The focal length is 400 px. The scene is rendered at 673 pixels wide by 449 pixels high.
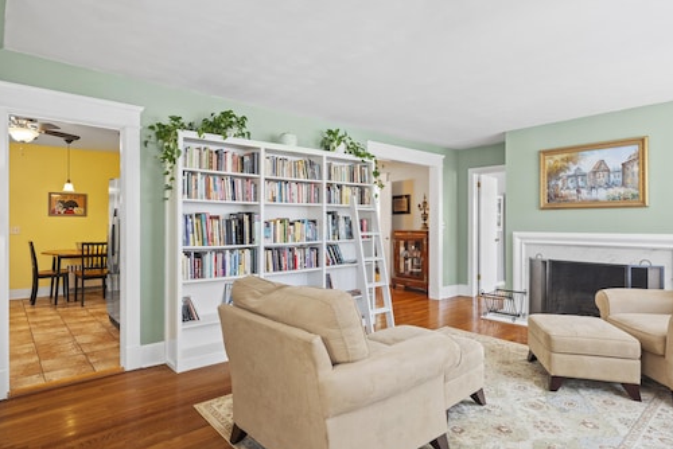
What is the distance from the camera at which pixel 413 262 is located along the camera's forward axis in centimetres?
730

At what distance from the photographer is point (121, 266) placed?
10.7 feet

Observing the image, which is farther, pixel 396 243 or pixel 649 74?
pixel 396 243

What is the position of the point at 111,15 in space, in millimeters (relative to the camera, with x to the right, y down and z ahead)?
(-1340, -1240, 2329)

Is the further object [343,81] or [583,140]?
[583,140]

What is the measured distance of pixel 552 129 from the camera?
5.07m

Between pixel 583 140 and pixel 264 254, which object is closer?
pixel 264 254

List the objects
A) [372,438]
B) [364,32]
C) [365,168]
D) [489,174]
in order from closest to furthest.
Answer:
[372,438], [364,32], [365,168], [489,174]

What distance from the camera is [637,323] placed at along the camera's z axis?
2989mm

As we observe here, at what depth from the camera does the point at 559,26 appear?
8.56 feet

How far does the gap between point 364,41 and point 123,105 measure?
2.00m

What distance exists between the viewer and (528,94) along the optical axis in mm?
3963

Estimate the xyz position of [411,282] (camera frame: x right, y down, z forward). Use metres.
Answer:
(1.34, 1.07, 7.28)

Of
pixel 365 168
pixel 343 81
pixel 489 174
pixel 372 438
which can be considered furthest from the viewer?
pixel 489 174

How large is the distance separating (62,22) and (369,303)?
352cm

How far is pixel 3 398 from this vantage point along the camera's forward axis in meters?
2.63

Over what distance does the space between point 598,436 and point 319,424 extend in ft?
5.74

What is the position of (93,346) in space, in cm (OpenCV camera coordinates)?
(-239, 120, 379)

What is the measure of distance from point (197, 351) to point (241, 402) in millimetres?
1501

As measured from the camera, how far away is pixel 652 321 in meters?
3.00

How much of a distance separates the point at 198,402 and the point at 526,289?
168 inches

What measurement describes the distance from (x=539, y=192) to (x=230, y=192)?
387cm

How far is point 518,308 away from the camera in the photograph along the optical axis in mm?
5224
